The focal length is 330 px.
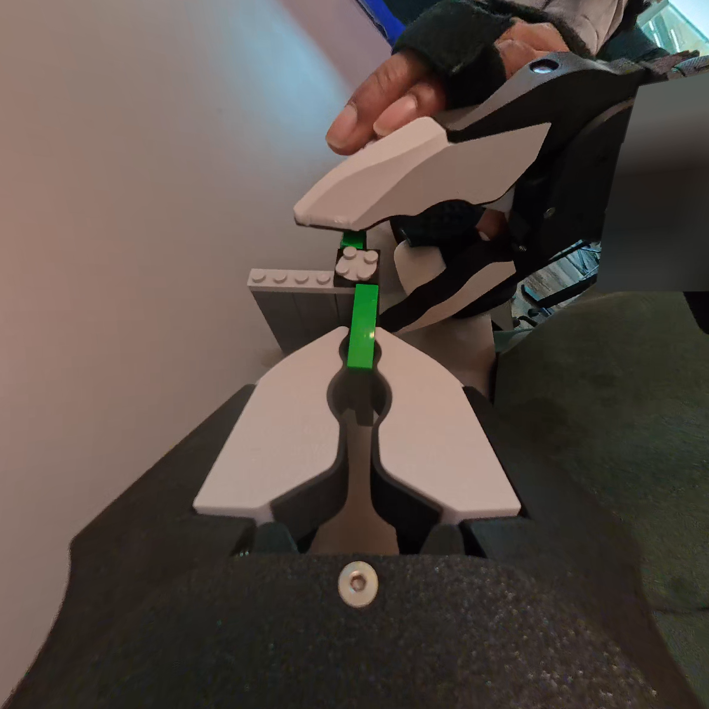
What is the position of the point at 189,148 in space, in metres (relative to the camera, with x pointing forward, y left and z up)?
(0.189, 0.092, 0.115)

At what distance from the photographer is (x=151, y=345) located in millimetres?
142

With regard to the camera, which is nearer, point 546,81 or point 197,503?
point 197,503

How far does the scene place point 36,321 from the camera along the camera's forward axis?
12.2 centimetres

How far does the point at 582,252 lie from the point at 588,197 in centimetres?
408.1

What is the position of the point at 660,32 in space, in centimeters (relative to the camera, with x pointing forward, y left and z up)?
(405.0, -382.1, 401.0)

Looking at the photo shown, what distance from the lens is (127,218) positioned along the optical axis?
15.4 centimetres

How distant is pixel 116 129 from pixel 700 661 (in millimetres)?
367

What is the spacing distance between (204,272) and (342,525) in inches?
5.63

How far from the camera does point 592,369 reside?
0.230 m

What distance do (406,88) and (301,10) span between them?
1.057ft

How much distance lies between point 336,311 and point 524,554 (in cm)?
9.7

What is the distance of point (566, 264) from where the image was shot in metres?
3.276

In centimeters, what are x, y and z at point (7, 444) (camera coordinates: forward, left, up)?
(10.7, 10.8, -2.8)

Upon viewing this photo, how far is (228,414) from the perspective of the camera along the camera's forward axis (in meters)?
0.084

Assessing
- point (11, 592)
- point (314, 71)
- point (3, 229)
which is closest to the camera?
point (11, 592)

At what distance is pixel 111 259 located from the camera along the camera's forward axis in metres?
0.144

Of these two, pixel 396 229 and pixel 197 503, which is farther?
pixel 396 229

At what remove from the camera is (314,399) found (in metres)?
0.089

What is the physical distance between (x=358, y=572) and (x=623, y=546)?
0.636ft

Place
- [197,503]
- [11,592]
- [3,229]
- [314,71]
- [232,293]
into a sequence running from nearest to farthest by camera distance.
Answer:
[197,503] → [11,592] → [3,229] → [232,293] → [314,71]

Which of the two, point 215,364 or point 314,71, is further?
point 314,71

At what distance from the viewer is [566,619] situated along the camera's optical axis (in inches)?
1.77
